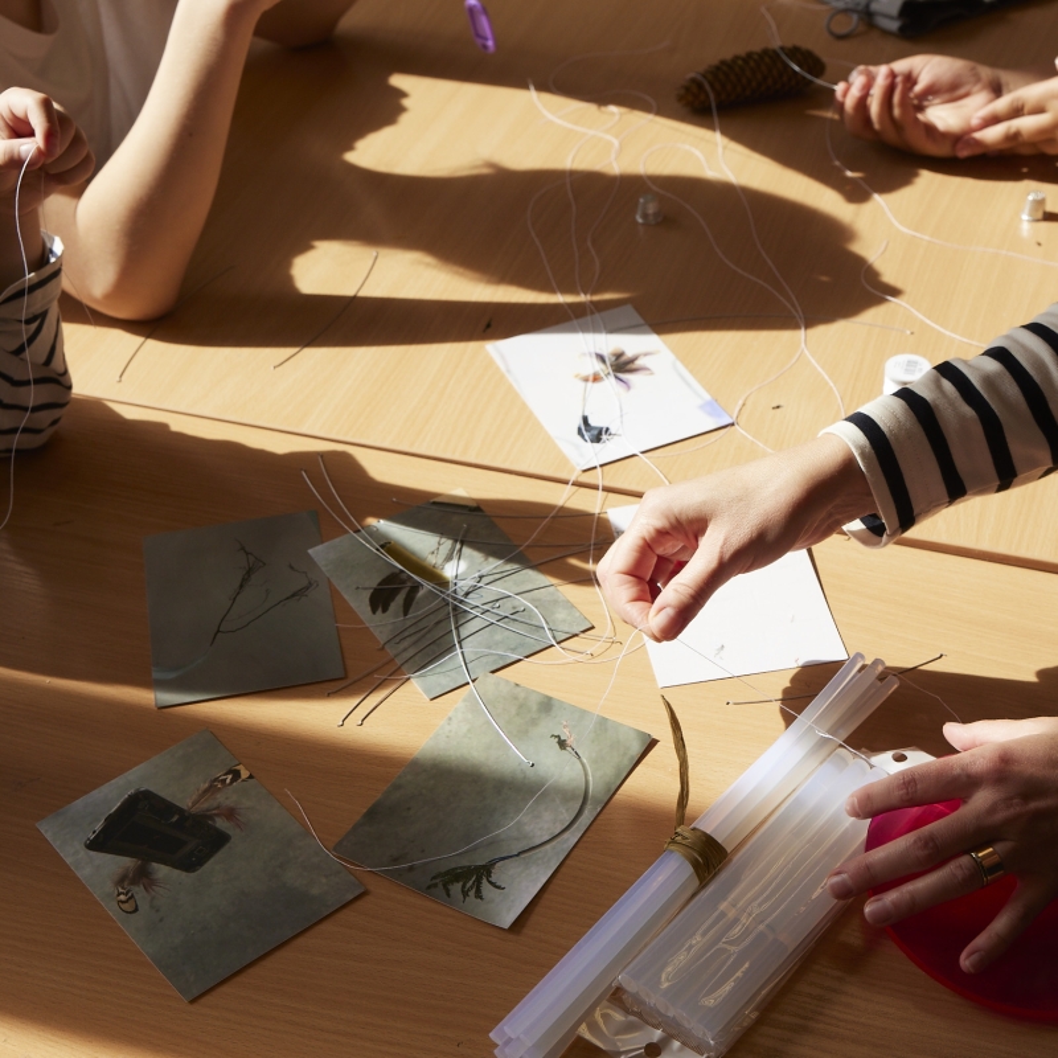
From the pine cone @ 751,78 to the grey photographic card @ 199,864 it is 65 cm.
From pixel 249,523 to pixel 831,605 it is 28 cm.
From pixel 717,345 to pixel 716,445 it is 9 cm.
